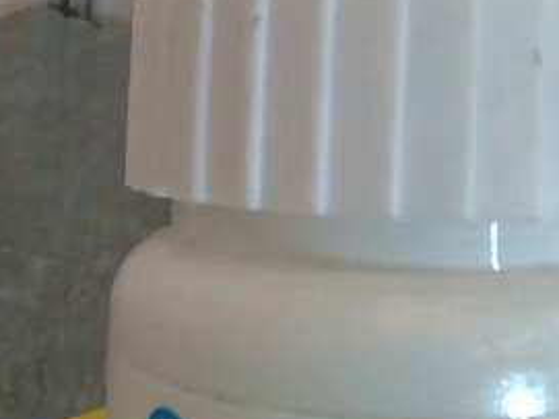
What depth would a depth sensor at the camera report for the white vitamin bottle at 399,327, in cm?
5.3 centimetres
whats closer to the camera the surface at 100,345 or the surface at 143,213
the surface at 100,345
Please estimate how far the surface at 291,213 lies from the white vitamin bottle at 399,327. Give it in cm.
1.0 centimetres
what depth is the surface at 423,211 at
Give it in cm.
5.3 centimetres
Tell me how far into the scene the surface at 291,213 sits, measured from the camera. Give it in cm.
5.6 centimetres
